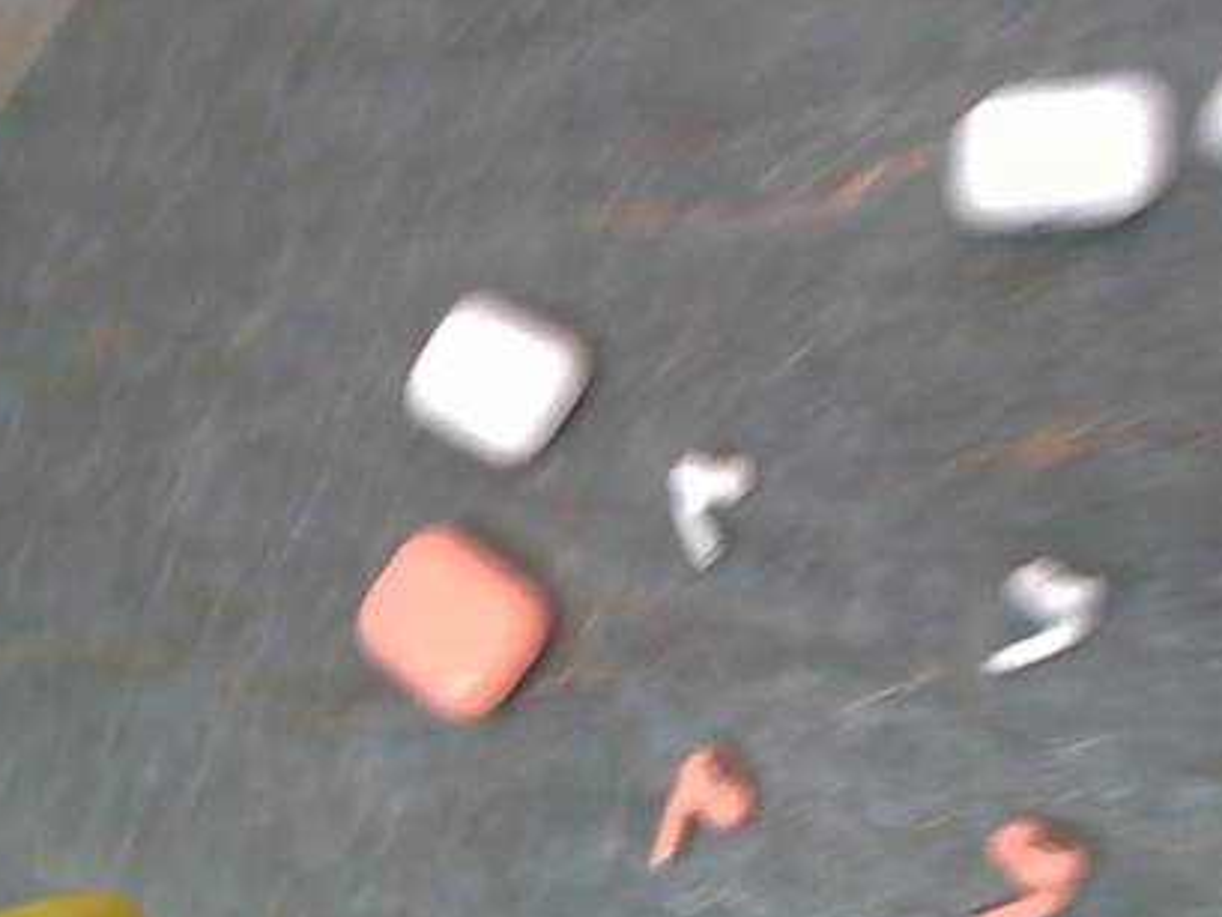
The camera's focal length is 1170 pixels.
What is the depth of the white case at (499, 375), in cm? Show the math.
Physical size ≈ 5.0 cm
Opposite edges: (463, 448), (531, 312)
Size in pixels = √((531 − 463)² + (448 − 312)²) = 152 px
Depth = focal length × physical size / size in pixels = 1170 × 5.0 / 152 = 38.5 cm
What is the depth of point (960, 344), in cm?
34.9
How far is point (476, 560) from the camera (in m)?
0.358
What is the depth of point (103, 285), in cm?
49.4
